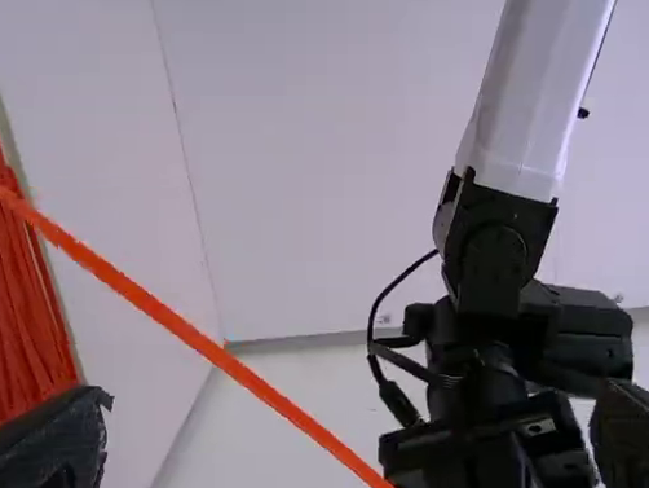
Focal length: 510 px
Which of these two is further from the camera: the spot at pixel (286, 258), the spot at pixel (537, 190)?
spot at pixel (286, 258)

Under 40 centimetres from the camera, the spot at pixel (555, 9)?
Yes

Could you estimate how far the spot at pixel (372, 181) is from the camera? Give it in cm.
84.1

Straight-line distance, the spot at pixel (286, 258) to the spot at pixel (261, 158)? Give it in cm.
18.0

